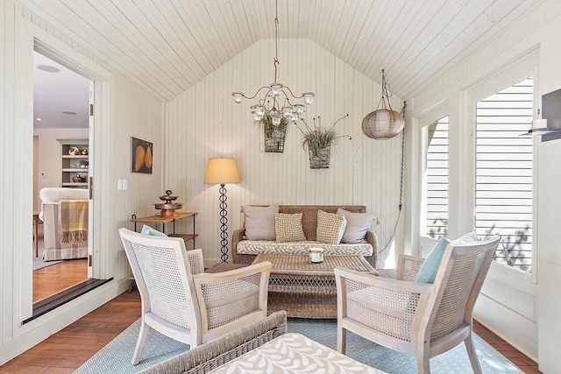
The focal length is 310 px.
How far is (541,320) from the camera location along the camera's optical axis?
1.95m

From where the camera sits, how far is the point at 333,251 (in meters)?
3.59

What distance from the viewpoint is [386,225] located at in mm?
4398

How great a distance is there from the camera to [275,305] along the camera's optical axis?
8.83ft

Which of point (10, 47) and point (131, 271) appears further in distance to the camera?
point (131, 271)

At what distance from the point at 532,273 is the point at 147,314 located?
260 centimetres

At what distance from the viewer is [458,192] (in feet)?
9.84

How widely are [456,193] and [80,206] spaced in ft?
15.0

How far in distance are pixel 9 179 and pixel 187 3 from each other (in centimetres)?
214

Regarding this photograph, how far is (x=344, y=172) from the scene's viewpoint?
4414mm

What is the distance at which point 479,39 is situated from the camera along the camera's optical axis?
257 centimetres

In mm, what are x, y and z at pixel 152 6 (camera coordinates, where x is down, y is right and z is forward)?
(-1610, -1137, 2738)

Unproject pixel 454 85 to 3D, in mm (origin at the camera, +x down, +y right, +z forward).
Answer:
(-1023, 1751, 3090)

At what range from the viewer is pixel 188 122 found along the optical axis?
15.0 ft

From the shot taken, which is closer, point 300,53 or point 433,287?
point 433,287

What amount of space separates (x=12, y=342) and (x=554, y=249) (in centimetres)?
353

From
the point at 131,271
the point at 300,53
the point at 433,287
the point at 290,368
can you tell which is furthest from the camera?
the point at 300,53

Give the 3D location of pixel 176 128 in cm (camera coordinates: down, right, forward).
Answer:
(-88, -155, 458)

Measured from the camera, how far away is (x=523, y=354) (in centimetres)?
213

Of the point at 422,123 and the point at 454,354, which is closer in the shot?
the point at 454,354

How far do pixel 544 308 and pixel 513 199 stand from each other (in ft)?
2.72

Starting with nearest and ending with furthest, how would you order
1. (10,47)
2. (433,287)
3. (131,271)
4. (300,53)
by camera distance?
1. (433,287)
2. (10,47)
3. (131,271)
4. (300,53)

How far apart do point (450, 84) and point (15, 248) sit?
13.2 feet
